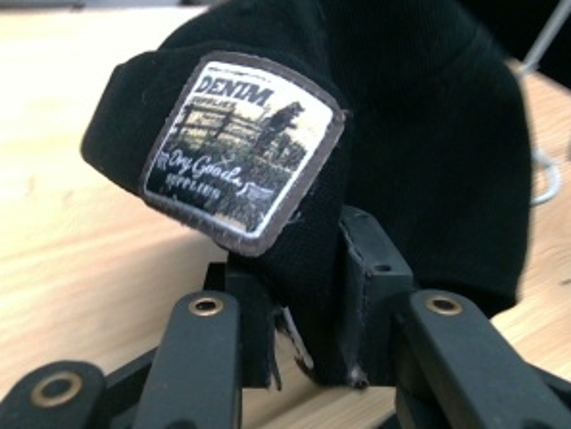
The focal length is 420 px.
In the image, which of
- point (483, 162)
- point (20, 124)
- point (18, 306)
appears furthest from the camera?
point (20, 124)

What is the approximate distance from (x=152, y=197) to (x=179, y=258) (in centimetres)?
16.6

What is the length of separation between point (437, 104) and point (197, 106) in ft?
0.277

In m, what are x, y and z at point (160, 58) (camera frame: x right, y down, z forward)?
(-0.028, -0.035, 0.092)

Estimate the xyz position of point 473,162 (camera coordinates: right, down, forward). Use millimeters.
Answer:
(66, -18, 151)

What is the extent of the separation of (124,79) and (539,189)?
39.0 centimetres

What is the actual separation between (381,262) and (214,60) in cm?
5.4

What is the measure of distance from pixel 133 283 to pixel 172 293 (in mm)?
22

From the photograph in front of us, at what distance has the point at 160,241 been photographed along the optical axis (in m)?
0.250

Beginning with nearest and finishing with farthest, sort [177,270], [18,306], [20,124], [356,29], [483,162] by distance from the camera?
[356,29], [483,162], [18,306], [177,270], [20,124]

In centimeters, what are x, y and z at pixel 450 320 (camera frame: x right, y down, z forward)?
(2.7, 1.7, 7.0)

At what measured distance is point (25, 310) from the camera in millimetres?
199

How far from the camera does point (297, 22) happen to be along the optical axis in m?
0.105

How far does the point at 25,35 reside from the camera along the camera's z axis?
15.45 inches

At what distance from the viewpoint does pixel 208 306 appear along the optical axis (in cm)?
7.4

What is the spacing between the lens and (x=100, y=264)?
0.748ft

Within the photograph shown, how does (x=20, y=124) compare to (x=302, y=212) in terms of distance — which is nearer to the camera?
(x=302, y=212)

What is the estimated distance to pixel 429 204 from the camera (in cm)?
15.7

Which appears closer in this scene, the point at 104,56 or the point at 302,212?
the point at 302,212

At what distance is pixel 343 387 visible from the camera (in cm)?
21.0

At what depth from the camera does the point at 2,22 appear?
40.2 cm

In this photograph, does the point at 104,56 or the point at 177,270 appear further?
the point at 104,56
